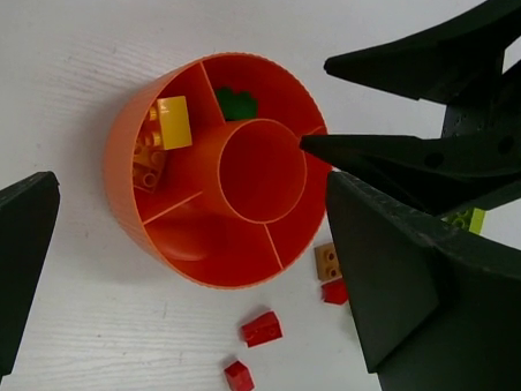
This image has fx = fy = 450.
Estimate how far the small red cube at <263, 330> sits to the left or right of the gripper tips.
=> right 0.055 metres
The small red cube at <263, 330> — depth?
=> 0.383 metres
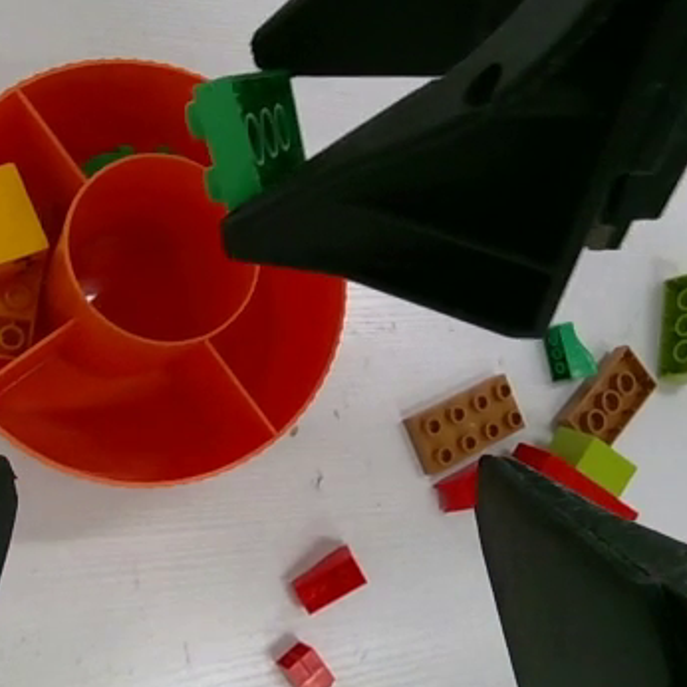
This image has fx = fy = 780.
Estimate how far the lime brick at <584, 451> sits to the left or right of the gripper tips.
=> right 0.165 metres
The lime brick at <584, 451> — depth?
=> 0.390 metres
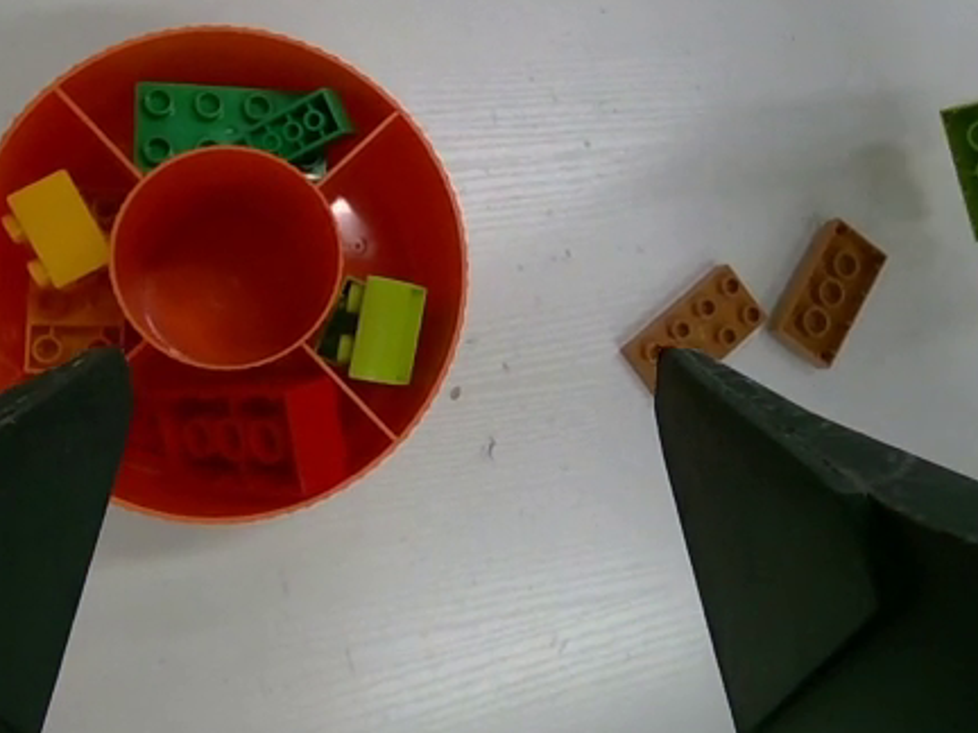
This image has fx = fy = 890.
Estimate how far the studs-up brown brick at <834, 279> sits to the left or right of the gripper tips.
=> right 0.196 metres
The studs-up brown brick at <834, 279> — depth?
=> 0.404 metres
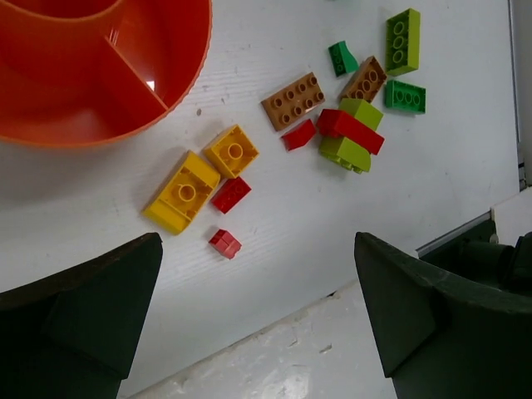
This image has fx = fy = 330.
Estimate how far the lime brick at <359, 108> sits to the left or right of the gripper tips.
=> right 0.093 metres
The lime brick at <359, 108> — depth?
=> 0.306 metres
